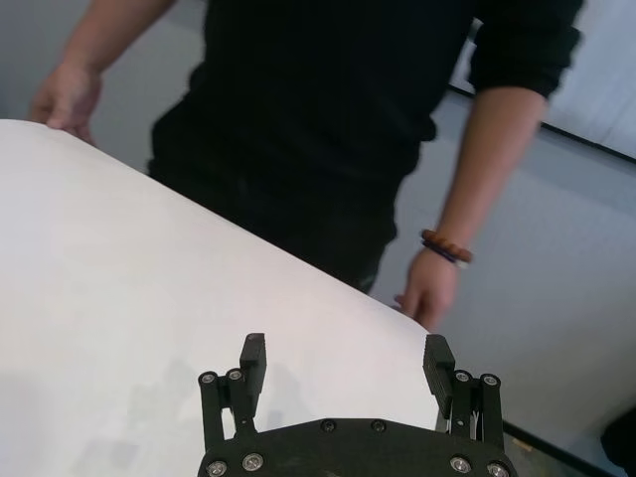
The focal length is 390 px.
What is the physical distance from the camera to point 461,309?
1.35m

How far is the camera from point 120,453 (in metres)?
0.21

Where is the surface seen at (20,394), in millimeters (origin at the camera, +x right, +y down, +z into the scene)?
(-161, 83, 211)

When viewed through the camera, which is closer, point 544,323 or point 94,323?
point 94,323

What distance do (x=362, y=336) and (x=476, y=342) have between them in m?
1.17

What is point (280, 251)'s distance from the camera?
455 mm

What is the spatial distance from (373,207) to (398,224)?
0.76m

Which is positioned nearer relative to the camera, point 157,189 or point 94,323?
point 94,323

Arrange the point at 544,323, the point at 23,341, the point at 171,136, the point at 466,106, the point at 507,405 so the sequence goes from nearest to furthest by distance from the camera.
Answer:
the point at 23,341 → the point at 171,136 → the point at 466,106 → the point at 544,323 → the point at 507,405

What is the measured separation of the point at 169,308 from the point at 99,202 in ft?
0.56

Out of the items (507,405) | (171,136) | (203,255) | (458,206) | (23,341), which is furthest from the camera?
(507,405)

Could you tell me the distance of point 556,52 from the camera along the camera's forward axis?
0.45 m

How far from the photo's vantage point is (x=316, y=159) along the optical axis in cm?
51.7

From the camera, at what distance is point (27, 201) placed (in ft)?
1.18

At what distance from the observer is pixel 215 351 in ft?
0.94

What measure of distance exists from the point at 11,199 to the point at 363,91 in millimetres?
385

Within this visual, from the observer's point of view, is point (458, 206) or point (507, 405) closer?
point (458, 206)

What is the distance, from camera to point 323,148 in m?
0.51

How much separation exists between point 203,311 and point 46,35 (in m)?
1.64

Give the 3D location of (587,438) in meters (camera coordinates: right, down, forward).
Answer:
(0.960, 0.705, 1.381)

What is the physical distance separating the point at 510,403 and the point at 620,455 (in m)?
0.34

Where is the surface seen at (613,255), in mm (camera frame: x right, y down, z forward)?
(868, 44, 1139)

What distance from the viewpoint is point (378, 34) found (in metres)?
0.45
